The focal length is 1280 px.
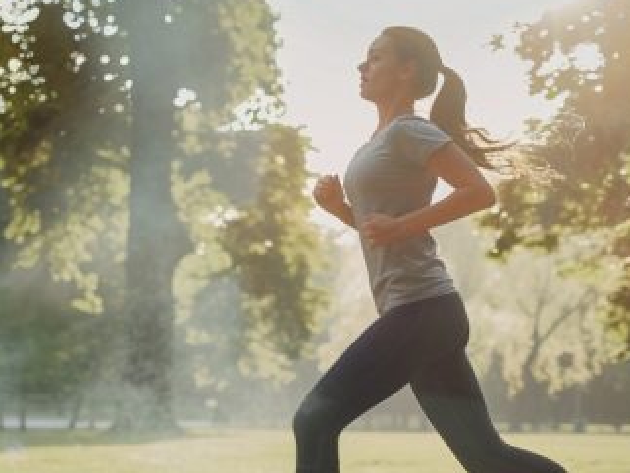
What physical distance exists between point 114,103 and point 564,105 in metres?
15.1

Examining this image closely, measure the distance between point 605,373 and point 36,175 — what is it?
5265 centimetres

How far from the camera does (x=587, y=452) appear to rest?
95.7 feet

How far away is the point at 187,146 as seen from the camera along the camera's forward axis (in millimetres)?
33555

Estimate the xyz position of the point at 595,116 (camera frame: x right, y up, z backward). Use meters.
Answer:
(3.48, 1.48, -16.46)

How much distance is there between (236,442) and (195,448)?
18.6ft

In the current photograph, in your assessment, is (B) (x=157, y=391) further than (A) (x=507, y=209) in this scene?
Yes

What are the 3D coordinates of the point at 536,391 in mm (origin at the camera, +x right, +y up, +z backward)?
(11760, -8297, -69268)

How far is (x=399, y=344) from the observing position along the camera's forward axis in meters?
4.89

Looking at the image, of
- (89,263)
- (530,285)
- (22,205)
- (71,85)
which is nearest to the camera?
(71,85)

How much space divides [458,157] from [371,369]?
878 mm

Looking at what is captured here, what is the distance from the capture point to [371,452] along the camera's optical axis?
25.9m

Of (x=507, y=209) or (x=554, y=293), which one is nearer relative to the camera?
(x=507, y=209)

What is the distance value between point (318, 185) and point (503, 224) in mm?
13271

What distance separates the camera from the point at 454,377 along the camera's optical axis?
5.05 m

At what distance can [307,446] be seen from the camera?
16.2 ft

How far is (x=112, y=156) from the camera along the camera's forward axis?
102 ft

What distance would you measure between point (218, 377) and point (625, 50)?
40.0 meters

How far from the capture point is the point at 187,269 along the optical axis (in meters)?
37.9

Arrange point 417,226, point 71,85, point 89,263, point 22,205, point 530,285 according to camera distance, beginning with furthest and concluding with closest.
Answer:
point 530,285
point 89,263
point 22,205
point 71,85
point 417,226

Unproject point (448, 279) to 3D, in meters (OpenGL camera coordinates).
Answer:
(0.52, -0.17, -5.06)

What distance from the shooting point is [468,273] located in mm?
51385
